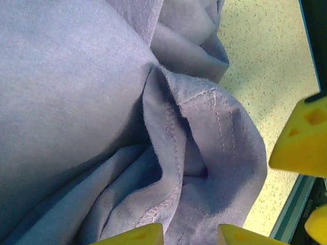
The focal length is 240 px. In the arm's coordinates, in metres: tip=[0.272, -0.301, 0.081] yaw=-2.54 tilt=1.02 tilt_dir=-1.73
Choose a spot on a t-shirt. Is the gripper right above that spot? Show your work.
T-shirt: at (174, 160)
Spot straight below the gripper: (102, 221)
Offset right in the picture ≈ 0.008 m
Offset up in the picture ≈ 0.031 m
Picture right, in the arm's axes = (cos(yaw), sin(yaw)) = (cos(-2.54), sin(-2.54)) = (-0.824, -0.566)
Picture up, in the arm's axes = (-sin(yaw), cos(yaw)) = (0.566, -0.824)
Move = offset right * picture right + offset up * picture up = 0.008 * (-0.824, -0.566) + 0.031 * (0.566, -0.824) = (0.011, -0.030) m
Goal = tip + move = (0.272, -0.301) + (0.011, -0.030) = (0.283, -0.331) m
Distance to move = sqrt(0.011^2 + (-0.030)^2) = 0.032 m
Lined up (within 0.02 m)? 0.032 >= 0.02, so no
